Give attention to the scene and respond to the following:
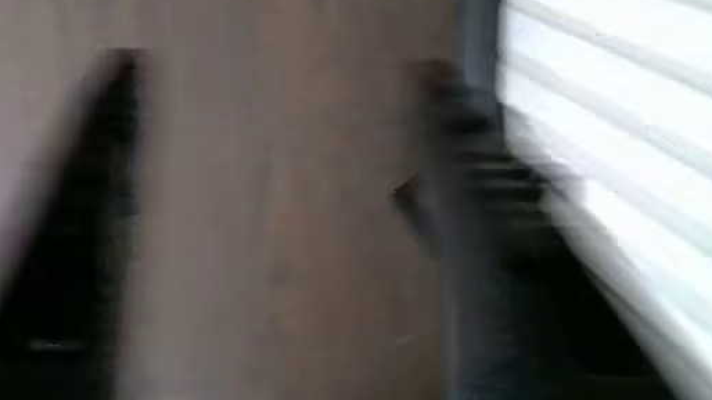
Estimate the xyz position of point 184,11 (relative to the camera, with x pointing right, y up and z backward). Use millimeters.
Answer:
(-110, 121, -557)

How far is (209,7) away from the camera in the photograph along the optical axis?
561 mm

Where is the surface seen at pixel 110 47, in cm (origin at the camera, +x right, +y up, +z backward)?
(-15.7, 9.7, -54.7)

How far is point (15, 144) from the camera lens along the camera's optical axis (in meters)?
0.550

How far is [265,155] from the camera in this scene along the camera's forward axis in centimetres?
62.1

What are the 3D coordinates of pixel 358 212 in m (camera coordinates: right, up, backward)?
(-0.002, -0.009, -0.668)

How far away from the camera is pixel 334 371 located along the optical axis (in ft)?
2.370

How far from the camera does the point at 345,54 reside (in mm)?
611

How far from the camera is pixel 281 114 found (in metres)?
0.612

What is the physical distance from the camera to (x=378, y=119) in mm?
641

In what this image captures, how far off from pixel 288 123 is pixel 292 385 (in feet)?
0.726

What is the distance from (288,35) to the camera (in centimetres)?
58.9

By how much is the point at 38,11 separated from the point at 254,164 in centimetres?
18.3

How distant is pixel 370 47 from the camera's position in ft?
2.017
